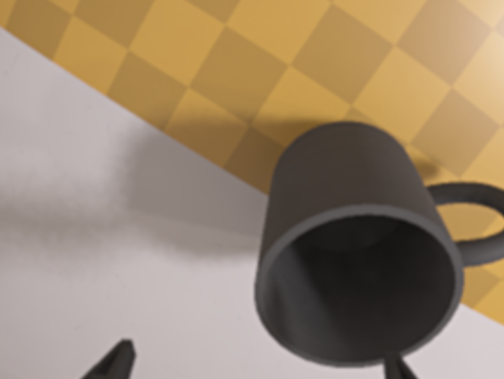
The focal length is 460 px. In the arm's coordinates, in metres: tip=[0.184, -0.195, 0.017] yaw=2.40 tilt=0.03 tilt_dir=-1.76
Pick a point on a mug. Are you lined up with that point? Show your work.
Mug: at (367, 260)
Spot straight below the gripper: (261, 320)
Gap right in the image ≈ 0.043 m
Gap up in the image ≈ -0.017 m, ignoring height (the point only appears above the landing spot because of the viewpoint)
Image right, in the arm's axes = (cos(yaw), sin(yaw)) = (cos(2.40), sin(2.40)) = (-0.737, 0.675)
Image up, in the arm's axes = (-sin(yaw), cos(yaw)) = (-0.675, -0.737)
Move = gap right × image right + gap up × image up = 0.043 × (-0.737, 0.675) + (-0.017) × (-0.675, -0.737) = (-0.020, 0.042) m
Target = tip + move = (0.184, -0.195) + (-0.020, 0.042) = (0.164, -0.153) m
Length of the move = √((-0.020)² + 0.042²) = 0.047 m
Lined up (within 0.02 m)? 0.047 ≥ 0.02, so no
